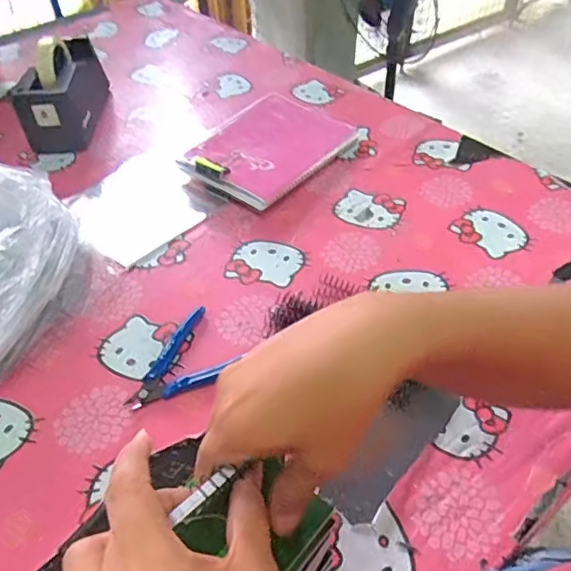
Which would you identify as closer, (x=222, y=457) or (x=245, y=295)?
(x=222, y=457)

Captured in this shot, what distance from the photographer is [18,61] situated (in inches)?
40.40

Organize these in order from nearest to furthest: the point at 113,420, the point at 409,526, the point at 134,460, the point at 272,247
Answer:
1. the point at 134,460
2. the point at 409,526
3. the point at 113,420
4. the point at 272,247

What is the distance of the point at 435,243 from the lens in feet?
2.018

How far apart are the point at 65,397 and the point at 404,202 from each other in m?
0.443

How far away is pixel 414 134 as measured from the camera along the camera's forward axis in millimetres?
771

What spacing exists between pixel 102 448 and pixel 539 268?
0.474 metres

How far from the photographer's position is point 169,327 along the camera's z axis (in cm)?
53.9

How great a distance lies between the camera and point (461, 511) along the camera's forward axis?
1.313 ft

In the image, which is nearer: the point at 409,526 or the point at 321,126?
the point at 409,526

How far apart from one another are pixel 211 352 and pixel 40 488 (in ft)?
0.592

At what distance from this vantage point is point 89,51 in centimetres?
85.3

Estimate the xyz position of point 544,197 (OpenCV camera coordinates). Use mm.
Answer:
(319, -108, 659)

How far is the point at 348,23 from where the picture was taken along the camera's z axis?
6.617 feet

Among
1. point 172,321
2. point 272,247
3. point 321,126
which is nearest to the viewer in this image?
point 172,321

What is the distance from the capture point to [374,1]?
1.687 m

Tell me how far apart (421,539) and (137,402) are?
0.258 m

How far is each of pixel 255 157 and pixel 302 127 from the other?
0.115m

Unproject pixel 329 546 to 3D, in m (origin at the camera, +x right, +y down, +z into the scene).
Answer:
(0.031, 0.188, 0.385)

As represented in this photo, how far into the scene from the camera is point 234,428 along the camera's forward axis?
0.242 m

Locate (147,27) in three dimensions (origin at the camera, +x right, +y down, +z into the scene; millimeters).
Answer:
(-286, -533, 1105)

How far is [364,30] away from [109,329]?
1.681m
